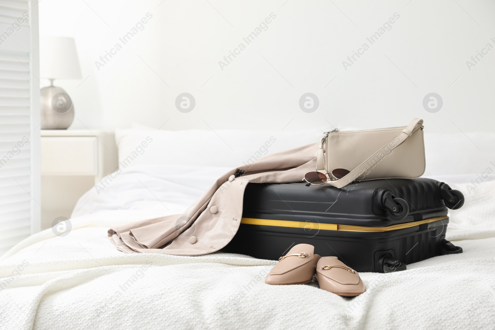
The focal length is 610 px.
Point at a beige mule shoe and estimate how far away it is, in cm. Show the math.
Pixel: (294, 267)
Endpoints: (267, 283), (316, 254)
Size in the image = sqrt((316 - 267)^2 + (283 - 254)^2) = 57 px
Real size: about 13.5 cm
Depth = focal length * real size / size in the image = 610 * 13.5 / 57 = 144.5 cm
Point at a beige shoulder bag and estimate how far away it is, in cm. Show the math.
Pixel: (373, 153)
Endpoints: (316, 159), (423, 149)
Size in the image = sqrt((423 - 316)^2 + (159 - 149)^2) = 107 px
Real size: about 28.8 cm
Depth = focal length * real size / size in the image = 610 * 28.8 / 107 = 164.2 cm
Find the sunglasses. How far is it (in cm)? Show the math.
Pixel: (324, 176)
Endpoints: (302, 180), (350, 172)
Size in the image = sqrt((350 - 302)^2 + (180 - 172)^2) = 49 px
Real size: about 12.8 cm
Depth = focal length * real size / size in the image = 610 * 12.8 / 49 = 159.3 cm
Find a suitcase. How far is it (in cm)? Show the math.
Pixel: (349, 221)
Endpoints: (242, 221), (448, 221)
Size in the image = 448 - 242 = 206 px
Real size: about 54.6 cm
Depth = focal length * real size / size in the image = 610 * 54.6 / 206 = 161.7 cm
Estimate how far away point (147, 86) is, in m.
3.325
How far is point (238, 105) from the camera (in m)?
3.156
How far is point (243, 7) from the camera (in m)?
3.117
